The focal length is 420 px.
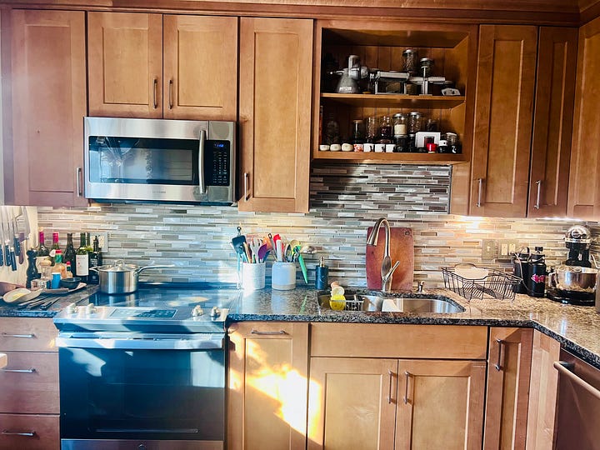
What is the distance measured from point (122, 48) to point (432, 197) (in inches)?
71.7

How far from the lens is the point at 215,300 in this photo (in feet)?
7.02

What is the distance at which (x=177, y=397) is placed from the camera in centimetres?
185

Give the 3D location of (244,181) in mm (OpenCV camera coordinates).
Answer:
(-278, -220, 2121)

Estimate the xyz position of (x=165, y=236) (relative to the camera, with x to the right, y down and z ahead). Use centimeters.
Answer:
(-78, 7, 244)

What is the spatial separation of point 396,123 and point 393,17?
53 cm

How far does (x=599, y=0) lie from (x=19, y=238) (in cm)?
310

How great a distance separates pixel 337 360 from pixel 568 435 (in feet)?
3.04

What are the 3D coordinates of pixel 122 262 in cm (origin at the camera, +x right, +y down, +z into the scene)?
(-95, 20, 225)

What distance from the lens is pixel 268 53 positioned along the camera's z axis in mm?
2092

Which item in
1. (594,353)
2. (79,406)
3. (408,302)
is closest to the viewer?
(594,353)

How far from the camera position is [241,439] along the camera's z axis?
1903mm

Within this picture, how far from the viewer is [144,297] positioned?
7.22 feet

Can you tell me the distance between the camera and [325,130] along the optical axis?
233 centimetres

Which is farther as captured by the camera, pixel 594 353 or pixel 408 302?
pixel 408 302

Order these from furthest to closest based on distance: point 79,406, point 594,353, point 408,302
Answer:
1. point 408,302
2. point 79,406
3. point 594,353

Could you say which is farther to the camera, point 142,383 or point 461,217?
point 461,217

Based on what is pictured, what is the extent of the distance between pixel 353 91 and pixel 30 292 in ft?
6.12

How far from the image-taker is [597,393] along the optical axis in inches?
56.3

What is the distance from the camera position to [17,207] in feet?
7.30

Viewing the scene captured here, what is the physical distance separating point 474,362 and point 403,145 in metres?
1.13

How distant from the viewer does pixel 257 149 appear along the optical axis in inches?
83.4
